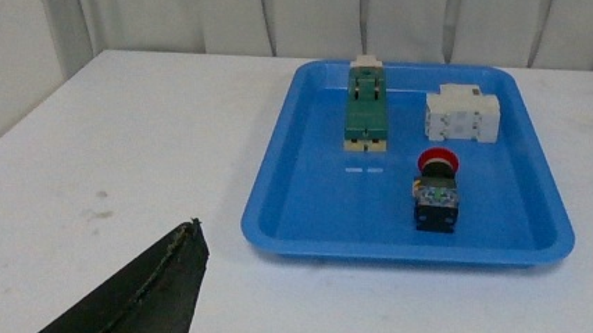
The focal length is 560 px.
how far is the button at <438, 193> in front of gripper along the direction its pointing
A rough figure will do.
291 millimetres
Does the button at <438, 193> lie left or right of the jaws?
right
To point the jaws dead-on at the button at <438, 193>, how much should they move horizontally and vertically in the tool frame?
right 47 millimetres, down 224 millimetres
